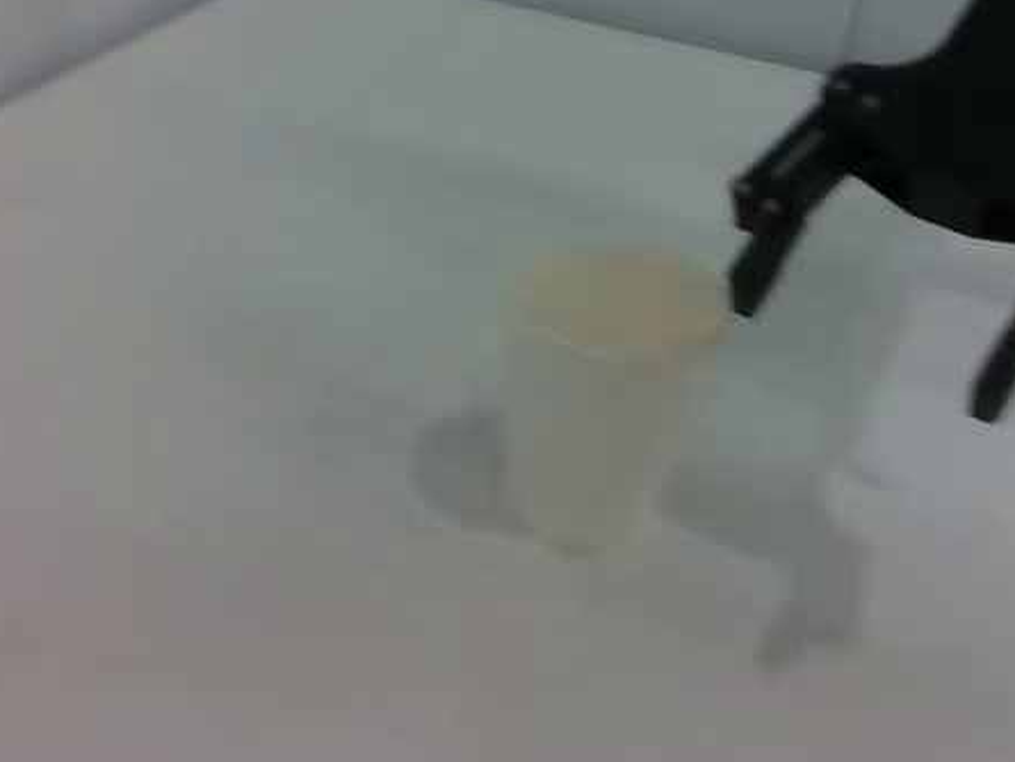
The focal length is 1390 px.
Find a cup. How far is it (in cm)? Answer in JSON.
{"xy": [591, 384], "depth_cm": 40.9}
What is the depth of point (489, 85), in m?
0.783
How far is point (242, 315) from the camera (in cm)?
53.4
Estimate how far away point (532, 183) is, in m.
0.677
